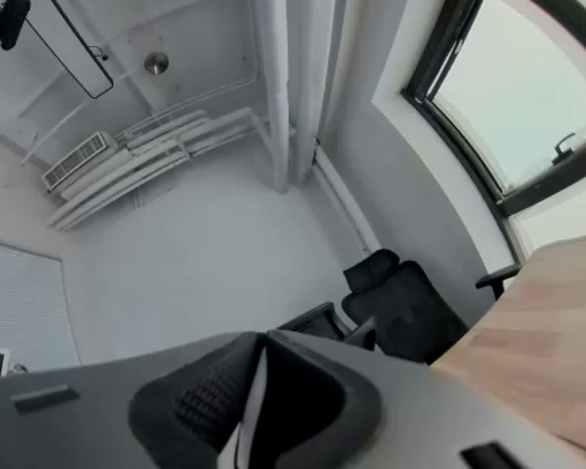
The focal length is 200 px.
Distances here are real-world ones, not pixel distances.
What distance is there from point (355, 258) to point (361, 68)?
1588 millimetres

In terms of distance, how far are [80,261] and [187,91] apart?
258.3 cm

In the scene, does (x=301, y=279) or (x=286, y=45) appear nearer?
(x=286, y=45)

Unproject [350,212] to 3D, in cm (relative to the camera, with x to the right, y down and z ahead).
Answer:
(45.4, -16.8, 160.6)

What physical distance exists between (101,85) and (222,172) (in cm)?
146.9

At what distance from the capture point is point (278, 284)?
191.1 cm

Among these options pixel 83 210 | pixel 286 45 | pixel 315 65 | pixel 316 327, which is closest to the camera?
pixel 316 327

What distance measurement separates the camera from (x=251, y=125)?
1984 millimetres

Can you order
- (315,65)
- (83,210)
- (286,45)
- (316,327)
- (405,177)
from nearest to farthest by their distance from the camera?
(316,327)
(286,45)
(315,65)
(405,177)
(83,210)

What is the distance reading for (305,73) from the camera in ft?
3.16

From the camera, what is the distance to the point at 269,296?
187.6cm

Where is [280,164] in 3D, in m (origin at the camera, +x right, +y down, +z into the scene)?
(-0.097, -0.584, 1.640)

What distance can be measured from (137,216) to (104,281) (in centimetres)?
89.9

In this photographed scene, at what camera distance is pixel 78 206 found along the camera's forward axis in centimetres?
158.6

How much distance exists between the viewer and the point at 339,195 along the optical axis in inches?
64.43

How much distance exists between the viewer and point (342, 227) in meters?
2.09

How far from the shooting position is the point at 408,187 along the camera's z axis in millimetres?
1192

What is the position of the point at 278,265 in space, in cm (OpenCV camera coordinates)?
(-13.3, 30.1, 195.7)

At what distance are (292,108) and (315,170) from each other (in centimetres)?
63.7

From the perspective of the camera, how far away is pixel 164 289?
1.81 meters

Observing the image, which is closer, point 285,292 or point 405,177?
point 405,177

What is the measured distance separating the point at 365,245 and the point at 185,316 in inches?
70.23

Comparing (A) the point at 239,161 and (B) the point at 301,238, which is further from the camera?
(A) the point at 239,161
